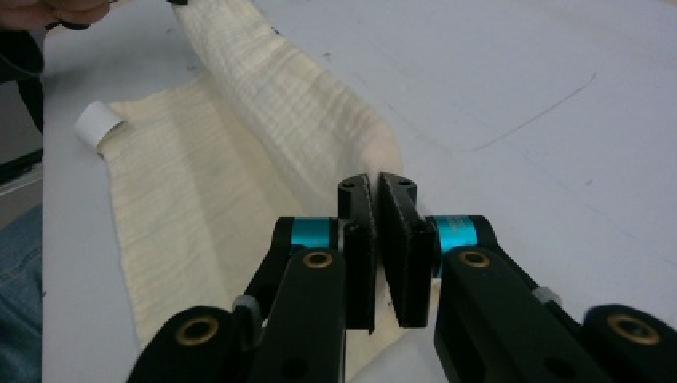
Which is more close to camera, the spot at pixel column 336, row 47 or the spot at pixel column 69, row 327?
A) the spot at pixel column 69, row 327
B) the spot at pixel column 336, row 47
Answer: A)
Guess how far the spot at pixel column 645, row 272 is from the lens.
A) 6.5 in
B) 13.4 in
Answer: A)
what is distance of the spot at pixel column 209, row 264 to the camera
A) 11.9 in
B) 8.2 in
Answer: B)
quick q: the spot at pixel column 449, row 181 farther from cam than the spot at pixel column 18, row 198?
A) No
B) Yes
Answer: A)
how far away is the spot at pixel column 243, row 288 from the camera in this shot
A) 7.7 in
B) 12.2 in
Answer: A)
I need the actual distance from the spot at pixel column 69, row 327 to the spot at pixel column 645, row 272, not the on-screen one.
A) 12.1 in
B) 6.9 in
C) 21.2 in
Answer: A)
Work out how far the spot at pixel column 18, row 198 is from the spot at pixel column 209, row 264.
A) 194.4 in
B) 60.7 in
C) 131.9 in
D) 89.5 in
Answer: B)
